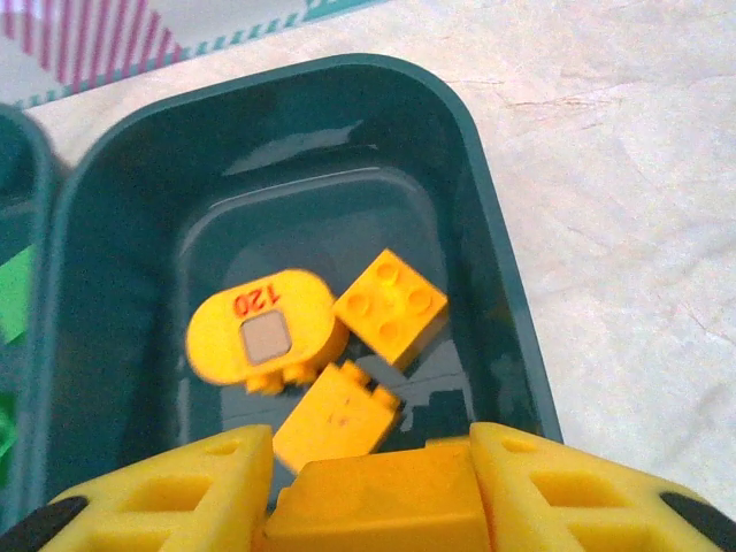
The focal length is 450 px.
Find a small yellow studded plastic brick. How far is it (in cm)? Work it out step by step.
Location: (392, 307)
Endpoints: (359, 277), (429, 340)
Apparent size = √((429 - 359)² + (340 - 277)²) = 94 px
Physical size ≈ 3.8 cm
Distance from the camera = focal length × physical size / apparent size = 450 × 3.8 / 94 = 18.2 cm
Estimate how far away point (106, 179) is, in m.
0.188
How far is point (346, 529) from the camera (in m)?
0.073
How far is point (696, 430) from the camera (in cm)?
17.6
